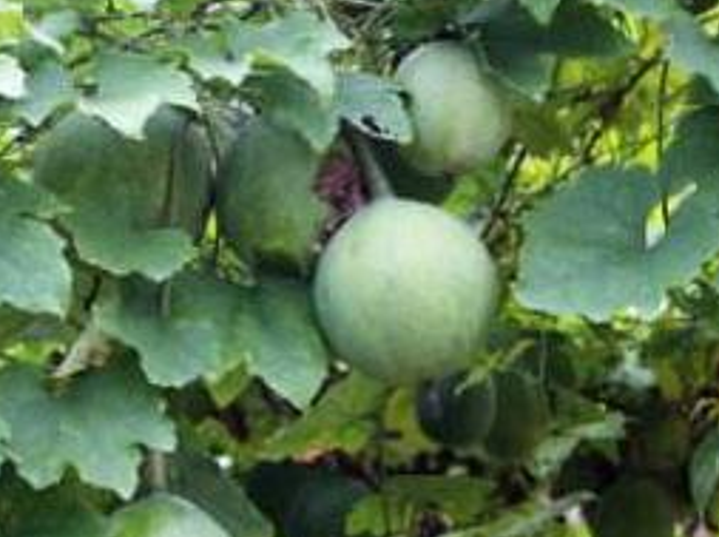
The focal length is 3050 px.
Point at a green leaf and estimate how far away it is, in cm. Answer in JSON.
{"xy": [223, 333], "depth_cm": 285.6}
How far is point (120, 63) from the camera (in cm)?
269.2
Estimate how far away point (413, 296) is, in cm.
280.0
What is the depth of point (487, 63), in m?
2.856
